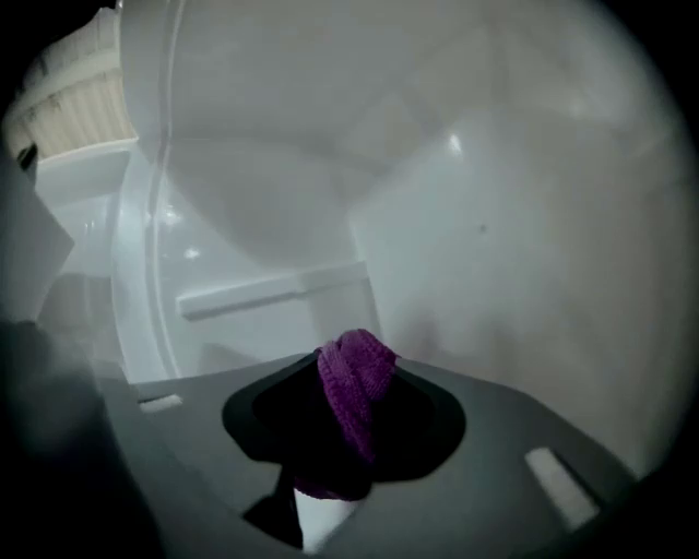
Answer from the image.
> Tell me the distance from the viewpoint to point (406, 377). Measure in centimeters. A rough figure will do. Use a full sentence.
In camera coordinates, point (406, 377) has a depth of 7cm.
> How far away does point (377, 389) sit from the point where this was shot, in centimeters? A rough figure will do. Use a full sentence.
Looking through the camera, point (377, 389) is about 7cm away.
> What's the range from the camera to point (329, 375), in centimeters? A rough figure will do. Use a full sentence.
Seen from the camera, point (329, 375) lies at a depth of 8cm.
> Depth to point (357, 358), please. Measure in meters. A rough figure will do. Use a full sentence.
The camera is separated from point (357, 358) by 0.09m.
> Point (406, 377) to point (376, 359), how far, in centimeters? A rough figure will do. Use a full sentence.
In the real scene, point (406, 377) and point (376, 359) are separated by 2cm, point to point.
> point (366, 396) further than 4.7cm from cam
yes
